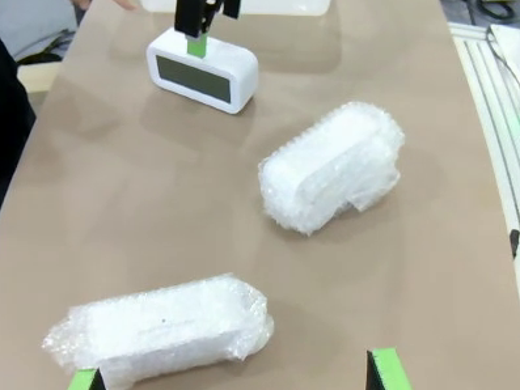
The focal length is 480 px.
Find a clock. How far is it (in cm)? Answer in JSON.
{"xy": [201, 68], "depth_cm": 53.8}
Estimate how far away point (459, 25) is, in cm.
86.5
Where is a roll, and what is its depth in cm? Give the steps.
Position in the image: (159, 330)
Edges: (54, 359), (266, 309)
Size in pixels = √((266 − 54)² + (359 − 309)²) = 218 px
True size ≈ 17.5 cm
Depth = focal length × true size ÷ size in pixels = 480 × 17.5 ÷ 218 = 38.5 cm
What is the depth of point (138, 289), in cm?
47.5
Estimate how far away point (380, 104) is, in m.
0.582
